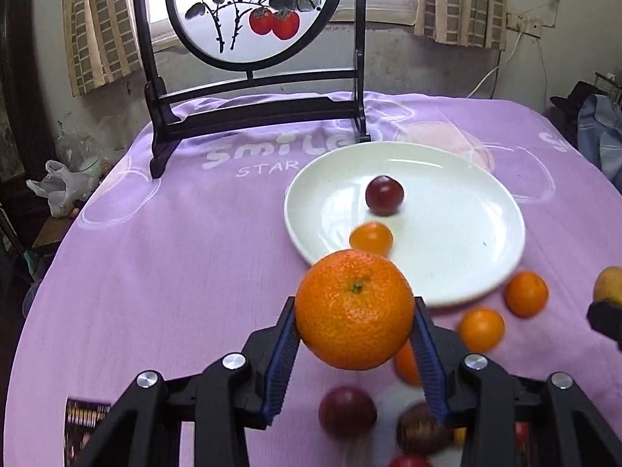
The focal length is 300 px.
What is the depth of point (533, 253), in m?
0.29
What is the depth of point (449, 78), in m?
1.02
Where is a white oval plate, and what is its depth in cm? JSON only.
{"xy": [459, 228], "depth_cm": 31.4}
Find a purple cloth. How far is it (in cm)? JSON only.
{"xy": [163, 276], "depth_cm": 26.2}
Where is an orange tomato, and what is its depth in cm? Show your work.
Pixel: (373, 237)
Edges: (352, 232), (392, 241)
Apparent size = √((392 − 352)² + (241 − 232)²) = 41 px
True size ≈ 3.8 cm
Depth = focal length × true size / apparent size = 300 × 3.8 / 41 = 27.8 cm
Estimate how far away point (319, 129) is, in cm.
47.5
